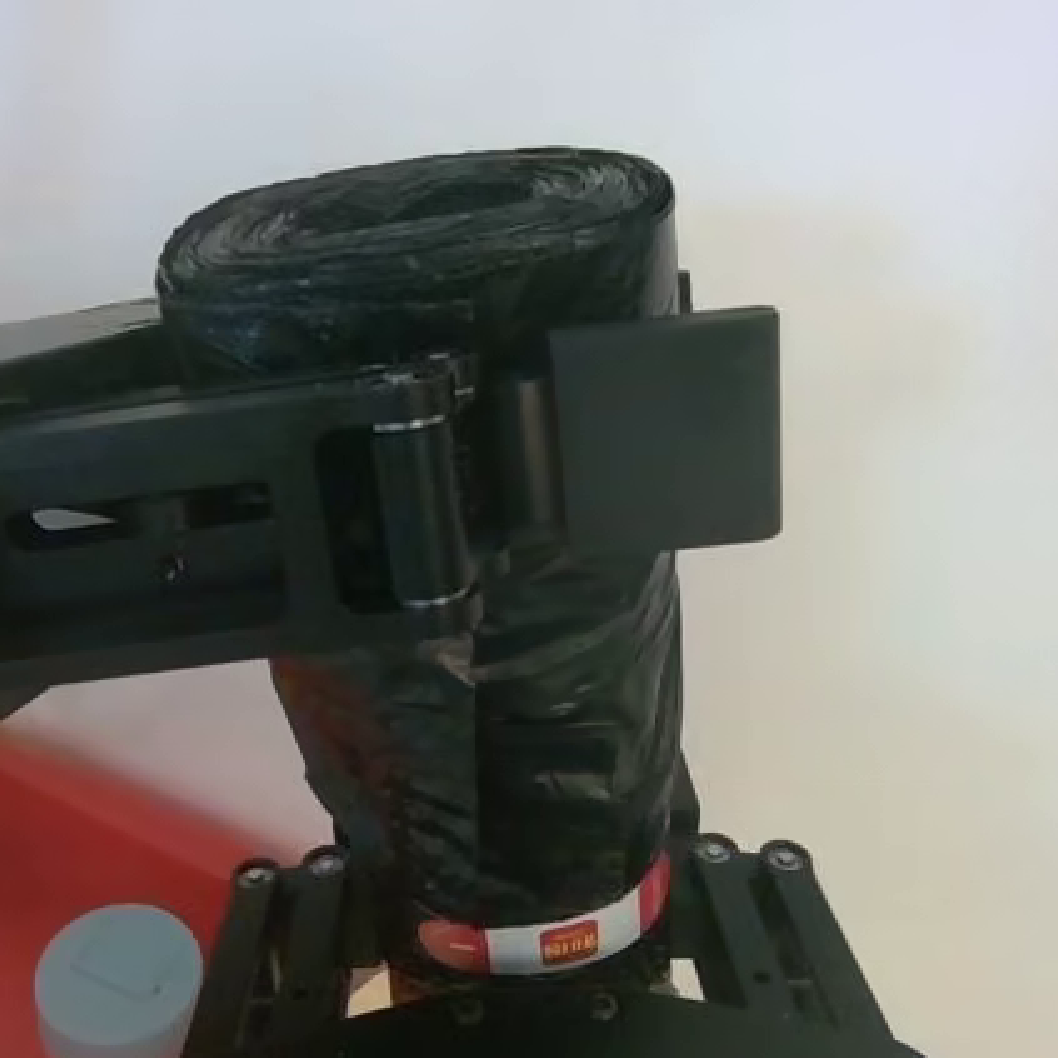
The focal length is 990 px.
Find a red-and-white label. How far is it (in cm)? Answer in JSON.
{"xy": [534, 941], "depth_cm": 13.3}
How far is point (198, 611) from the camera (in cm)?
8.6
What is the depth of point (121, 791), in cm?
38.3
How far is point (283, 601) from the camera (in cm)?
8.4
